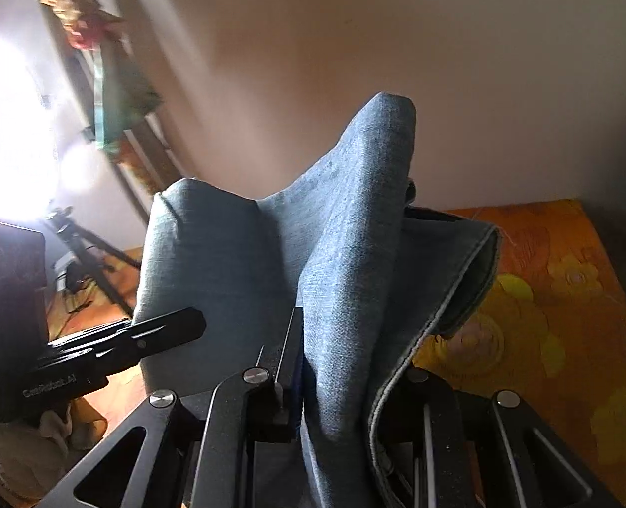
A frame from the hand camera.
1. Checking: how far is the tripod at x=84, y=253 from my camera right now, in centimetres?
34.3cm
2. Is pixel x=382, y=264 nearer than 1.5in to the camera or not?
no
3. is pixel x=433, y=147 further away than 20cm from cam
yes
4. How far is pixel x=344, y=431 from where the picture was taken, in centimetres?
7.5cm
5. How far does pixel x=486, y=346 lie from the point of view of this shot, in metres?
0.209m
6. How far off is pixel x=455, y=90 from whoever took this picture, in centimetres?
22.5cm
